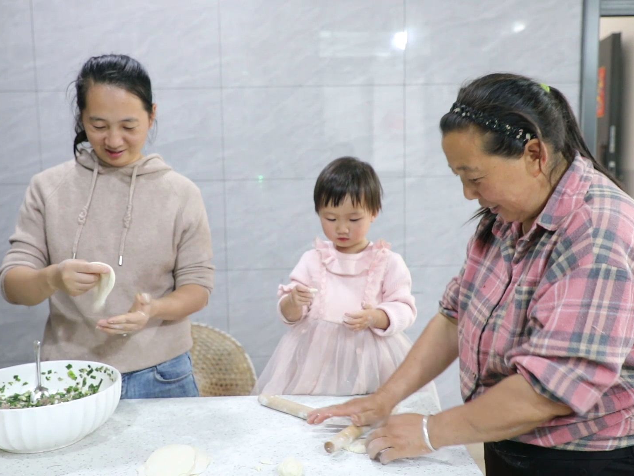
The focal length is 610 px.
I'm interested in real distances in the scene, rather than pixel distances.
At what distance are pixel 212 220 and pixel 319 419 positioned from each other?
1.80 metres

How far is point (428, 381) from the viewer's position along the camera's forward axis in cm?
140

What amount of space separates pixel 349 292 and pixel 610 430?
0.93 meters

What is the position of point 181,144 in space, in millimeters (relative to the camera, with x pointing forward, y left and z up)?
(2883, 643, 443)

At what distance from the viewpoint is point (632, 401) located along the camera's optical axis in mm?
1078

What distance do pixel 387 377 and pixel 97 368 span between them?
33.4 inches

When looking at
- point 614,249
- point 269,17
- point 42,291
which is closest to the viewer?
point 614,249

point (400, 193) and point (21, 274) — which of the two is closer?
point (21, 274)

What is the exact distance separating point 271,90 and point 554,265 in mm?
2058

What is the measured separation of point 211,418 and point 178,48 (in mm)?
1999

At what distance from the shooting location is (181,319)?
1611 mm

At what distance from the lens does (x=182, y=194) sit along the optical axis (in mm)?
1610

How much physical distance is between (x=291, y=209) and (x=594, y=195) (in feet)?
6.48

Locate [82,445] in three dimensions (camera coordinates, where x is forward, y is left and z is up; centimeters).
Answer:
(119, 46, -41)

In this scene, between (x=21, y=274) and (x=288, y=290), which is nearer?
(x=21, y=274)

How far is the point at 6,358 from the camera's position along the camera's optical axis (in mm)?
2934

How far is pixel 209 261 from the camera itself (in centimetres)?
165

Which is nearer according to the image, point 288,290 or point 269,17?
point 288,290

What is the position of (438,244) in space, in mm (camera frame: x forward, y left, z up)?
(3013, -593, -33)

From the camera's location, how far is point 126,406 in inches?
54.6

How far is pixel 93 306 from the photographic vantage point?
152 centimetres

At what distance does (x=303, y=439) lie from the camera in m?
1.22

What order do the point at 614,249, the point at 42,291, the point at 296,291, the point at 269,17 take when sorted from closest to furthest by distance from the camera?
the point at 614,249 < the point at 42,291 < the point at 296,291 < the point at 269,17
